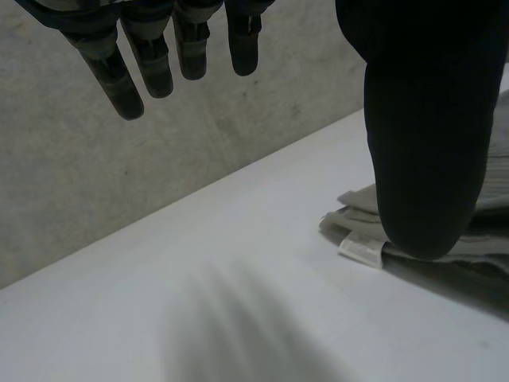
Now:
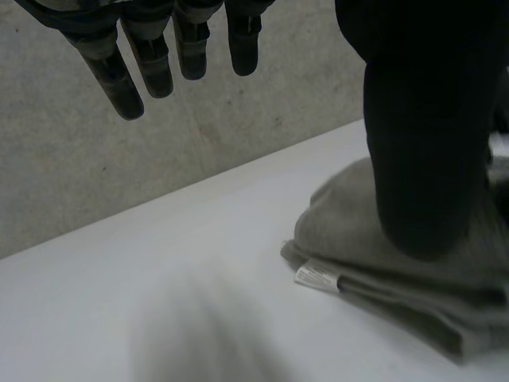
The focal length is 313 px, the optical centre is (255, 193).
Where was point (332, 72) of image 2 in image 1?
[347, 53]
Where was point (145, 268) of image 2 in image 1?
[180, 265]
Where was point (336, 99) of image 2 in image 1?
[353, 81]
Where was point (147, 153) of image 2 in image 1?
[167, 154]
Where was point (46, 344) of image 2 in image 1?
[88, 348]
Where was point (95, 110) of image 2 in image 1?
[112, 114]
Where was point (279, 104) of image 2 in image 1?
[295, 91]
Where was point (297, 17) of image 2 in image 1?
[306, 0]
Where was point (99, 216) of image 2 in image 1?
[126, 221]
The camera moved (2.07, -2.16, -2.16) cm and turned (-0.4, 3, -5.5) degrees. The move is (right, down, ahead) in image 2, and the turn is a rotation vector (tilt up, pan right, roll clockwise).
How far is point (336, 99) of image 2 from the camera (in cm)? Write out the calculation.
Match in image 1: (353, 81)
Lens distortion: small
Corrected for the turn = (353, 81) rotated by (0.4, -3, 5.5) degrees = (346, 89)
Parallax in x = 346 - 336 = 10 px
Pixels from centre = 346 - 255 = 91 px
Depth = (focal length * move right - pixels from centre * move ahead) / parallax = (313 * 2.07 - 91 * (-2.16)) / 10 = (647.91 - (-196.56)) / 10 = 844.47 / 10 = 84.4 cm
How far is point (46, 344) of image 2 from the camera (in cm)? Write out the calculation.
Match in image 1: (88, 348)
Lens distortion: small
Corrected for the turn = (88, 348) rotated by (0.4, -3, 5.5) degrees = (52, 332)
Parallax in y = 332 - 344 = -12 px
Pixels from centre = 332 - 193 = 139 px
Depth = (focal length * move down - pixels from centre * move ahead) / parallax = (313 * (-2.16) - 139 * (-2.16)) / (-12) = (-676.08 - (-300.24)) / (-12) = -375.84 / (-12) = 31.3 cm
